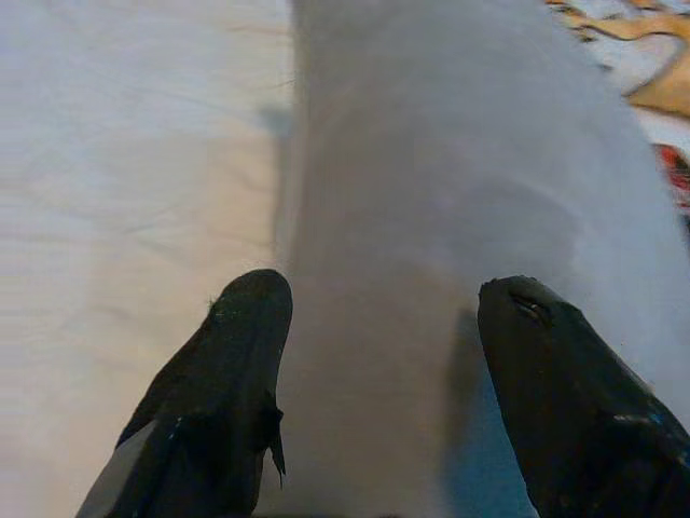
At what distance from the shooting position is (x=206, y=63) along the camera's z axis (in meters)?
0.47

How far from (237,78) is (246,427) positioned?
457mm

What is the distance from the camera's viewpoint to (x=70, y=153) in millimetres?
355

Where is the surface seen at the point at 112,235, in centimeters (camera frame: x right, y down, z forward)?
(-17.0, -1.7, 31.2)

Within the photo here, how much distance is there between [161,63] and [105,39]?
74 mm

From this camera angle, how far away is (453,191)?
5.74 inches

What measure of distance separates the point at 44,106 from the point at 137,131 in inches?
3.44

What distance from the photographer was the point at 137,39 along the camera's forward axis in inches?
18.74

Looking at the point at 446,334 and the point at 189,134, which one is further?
the point at 189,134

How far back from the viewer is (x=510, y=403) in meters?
0.08

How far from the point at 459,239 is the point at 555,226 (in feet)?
0.10

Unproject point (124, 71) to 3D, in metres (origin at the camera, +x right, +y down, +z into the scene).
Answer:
(-0.228, -0.189, 0.436)

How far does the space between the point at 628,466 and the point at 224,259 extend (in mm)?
284

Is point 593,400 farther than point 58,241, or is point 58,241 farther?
point 58,241

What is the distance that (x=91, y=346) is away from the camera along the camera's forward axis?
0.26m

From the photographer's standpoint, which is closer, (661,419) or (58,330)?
(661,419)

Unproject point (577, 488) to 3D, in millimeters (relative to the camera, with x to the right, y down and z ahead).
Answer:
(34, 34, 65)

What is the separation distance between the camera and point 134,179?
34.8cm

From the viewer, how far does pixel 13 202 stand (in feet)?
1.04

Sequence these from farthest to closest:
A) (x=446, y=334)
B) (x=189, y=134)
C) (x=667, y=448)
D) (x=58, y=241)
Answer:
1. (x=189, y=134)
2. (x=58, y=241)
3. (x=446, y=334)
4. (x=667, y=448)

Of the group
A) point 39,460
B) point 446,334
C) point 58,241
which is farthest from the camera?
point 58,241

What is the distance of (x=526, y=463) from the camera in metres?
0.08
